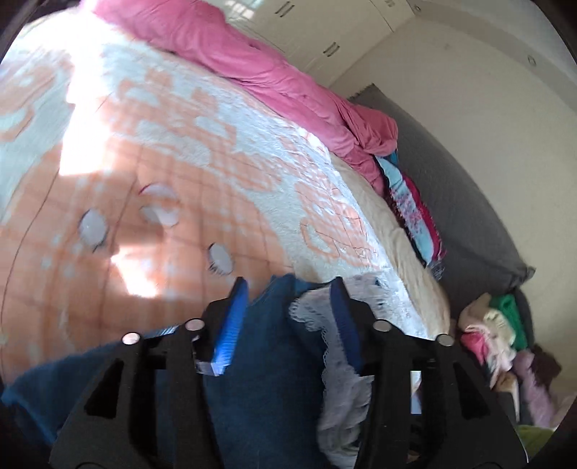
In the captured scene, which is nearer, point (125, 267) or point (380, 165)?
point (125, 267)

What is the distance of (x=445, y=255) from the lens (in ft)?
3.63

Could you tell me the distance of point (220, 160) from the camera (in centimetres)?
27.3

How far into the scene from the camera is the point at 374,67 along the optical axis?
6.526 ft

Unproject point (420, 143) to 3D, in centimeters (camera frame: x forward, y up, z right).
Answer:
(140.8, 67.3, 102.4)

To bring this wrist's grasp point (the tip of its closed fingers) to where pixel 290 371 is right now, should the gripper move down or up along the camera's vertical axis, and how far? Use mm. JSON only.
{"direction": "down", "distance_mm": 77}

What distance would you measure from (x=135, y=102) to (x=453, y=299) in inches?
60.60

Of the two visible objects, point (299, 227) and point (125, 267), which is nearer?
point (125, 267)

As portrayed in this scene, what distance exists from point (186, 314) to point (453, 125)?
6.849 ft

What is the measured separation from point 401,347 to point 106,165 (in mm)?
239

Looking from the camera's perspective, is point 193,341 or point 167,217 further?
point 167,217

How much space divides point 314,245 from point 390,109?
6.367ft

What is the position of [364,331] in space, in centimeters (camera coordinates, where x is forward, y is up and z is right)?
(7.3, -3.8, 2.8)

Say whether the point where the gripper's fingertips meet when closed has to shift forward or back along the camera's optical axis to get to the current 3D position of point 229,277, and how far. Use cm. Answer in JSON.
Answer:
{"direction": "forward", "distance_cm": 5.4}

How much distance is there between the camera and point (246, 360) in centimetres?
14.0

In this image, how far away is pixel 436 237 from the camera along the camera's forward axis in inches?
38.23

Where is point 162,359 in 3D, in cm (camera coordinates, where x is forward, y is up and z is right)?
(6.0, -4.6, -4.5)

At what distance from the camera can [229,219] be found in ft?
0.74

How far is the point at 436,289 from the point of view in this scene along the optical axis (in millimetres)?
836

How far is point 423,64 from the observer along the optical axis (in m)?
1.54

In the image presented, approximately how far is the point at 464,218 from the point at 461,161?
518mm

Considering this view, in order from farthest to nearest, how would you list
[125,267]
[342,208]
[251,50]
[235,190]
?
[251,50] > [342,208] > [235,190] > [125,267]

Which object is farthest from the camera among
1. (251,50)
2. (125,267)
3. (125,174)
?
(251,50)

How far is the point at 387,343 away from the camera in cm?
6.3

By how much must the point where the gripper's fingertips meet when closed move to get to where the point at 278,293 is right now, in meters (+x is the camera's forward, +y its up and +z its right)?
(0.060, -0.021, -0.009)

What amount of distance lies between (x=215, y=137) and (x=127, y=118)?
0.14 m

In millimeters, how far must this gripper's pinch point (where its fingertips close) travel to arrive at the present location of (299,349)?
75
